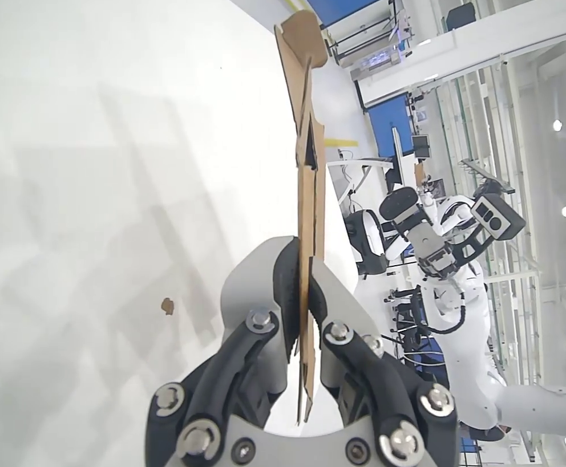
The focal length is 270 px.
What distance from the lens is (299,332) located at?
12.3 cm

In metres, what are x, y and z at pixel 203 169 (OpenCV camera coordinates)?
(-0.083, -0.067, 0.296)

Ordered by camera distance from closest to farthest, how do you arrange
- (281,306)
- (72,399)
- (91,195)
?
(281,306) → (72,399) → (91,195)

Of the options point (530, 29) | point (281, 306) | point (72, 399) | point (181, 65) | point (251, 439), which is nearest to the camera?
point (251, 439)

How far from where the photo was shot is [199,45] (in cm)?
34.1

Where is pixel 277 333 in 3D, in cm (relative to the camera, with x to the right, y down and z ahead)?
(-0.2, 3.2, 8.6)

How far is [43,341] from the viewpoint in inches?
5.60

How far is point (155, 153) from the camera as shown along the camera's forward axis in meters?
0.25

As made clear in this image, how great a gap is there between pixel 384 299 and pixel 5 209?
425.5 cm

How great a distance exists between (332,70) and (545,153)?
164.43 inches

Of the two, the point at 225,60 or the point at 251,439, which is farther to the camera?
the point at 225,60

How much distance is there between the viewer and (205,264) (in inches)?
10.37

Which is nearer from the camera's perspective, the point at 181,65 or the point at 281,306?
the point at 281,306

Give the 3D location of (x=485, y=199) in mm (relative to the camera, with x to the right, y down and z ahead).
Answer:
(284, -50, 365)

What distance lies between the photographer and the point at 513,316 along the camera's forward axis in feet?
16.91

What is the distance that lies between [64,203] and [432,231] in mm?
410

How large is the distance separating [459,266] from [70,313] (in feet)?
1.56

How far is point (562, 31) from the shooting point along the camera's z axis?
10.407 ft

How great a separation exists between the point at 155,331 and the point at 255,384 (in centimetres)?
15.0

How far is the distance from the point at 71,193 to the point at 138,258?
0.191ft

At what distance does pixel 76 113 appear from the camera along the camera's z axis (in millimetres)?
194

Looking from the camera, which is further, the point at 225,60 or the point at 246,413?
the point at 225,60

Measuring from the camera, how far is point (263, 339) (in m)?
0.08
